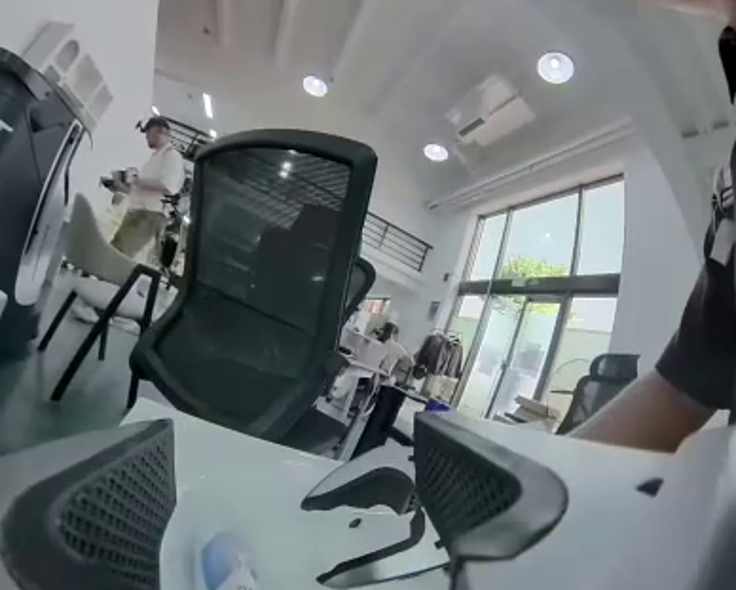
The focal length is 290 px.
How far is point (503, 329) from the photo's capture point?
490.3cm

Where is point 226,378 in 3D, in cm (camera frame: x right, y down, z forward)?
(-26.4, 16.6, 49.4)

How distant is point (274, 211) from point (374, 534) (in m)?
0.54

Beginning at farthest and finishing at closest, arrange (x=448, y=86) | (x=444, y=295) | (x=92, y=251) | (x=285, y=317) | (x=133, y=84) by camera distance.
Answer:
(x=444, y=295) → (x=448, y=86) → (x=133, y=84) → (x=92, y=251) → (x=285, y=317)

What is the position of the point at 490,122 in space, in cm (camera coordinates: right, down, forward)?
(239.4, -310.7, 483.0)

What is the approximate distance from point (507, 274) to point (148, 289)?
217.98 inches

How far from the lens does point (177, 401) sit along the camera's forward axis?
0.45 metres

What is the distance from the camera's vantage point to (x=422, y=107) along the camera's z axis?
5.25 m

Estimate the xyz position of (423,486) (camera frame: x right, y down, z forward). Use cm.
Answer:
(2.1, 6.3, 8.9)

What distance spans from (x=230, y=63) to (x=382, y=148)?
3.95 meters

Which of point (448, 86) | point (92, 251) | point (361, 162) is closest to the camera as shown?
point (361, 162)

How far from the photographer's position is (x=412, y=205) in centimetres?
692.2

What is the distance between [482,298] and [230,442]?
577.9 centimetres

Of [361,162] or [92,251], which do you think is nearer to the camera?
[361,162]

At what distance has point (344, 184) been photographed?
1.382 ft

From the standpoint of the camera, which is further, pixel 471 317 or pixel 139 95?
pixel 471 317

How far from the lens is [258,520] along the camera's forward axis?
0.862 feet

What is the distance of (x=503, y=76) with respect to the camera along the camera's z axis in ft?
12.64

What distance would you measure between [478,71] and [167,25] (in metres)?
6.25

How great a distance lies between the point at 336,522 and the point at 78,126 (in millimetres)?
1362

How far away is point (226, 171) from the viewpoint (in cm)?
51.2

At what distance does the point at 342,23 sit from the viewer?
408.6 centimetres

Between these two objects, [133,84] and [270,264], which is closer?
[270,264]
